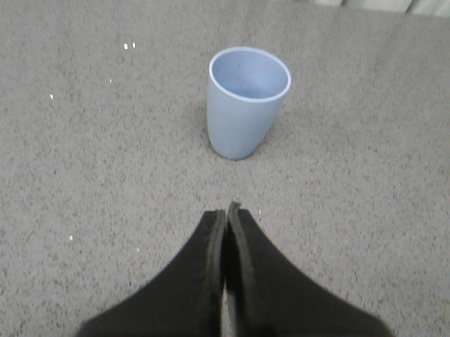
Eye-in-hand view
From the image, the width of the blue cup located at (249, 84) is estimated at 69 millimeters.
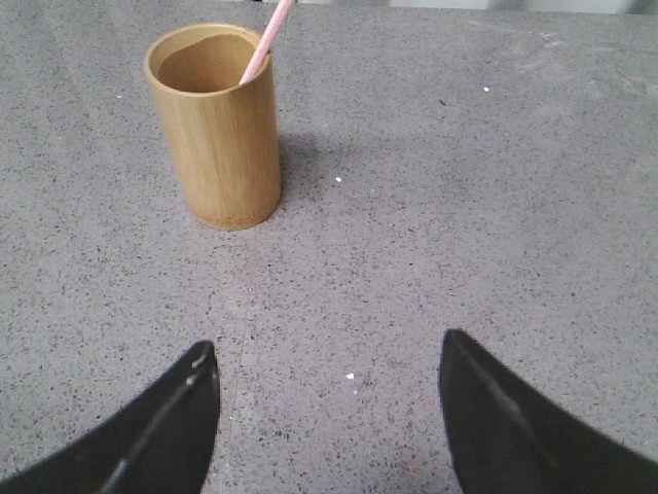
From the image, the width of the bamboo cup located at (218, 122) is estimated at 74 millimeters.
